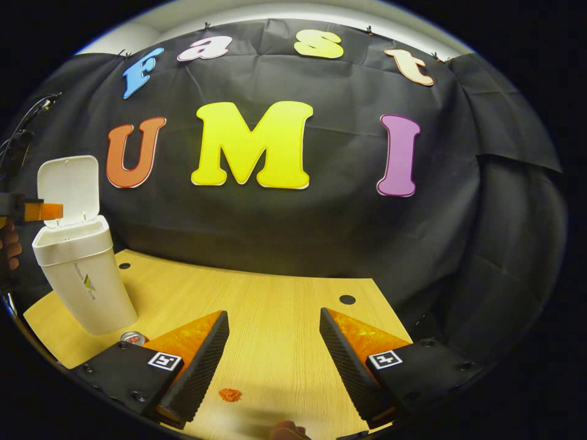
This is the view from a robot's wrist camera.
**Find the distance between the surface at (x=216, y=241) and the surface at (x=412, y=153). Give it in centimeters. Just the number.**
73.4

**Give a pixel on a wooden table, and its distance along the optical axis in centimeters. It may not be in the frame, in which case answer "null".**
(x=256, y=293), 57.1 centimetres

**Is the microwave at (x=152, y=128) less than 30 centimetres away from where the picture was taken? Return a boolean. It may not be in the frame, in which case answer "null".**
null

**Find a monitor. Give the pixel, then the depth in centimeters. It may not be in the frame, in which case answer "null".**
null

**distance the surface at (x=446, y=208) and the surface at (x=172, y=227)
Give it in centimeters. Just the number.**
100.1

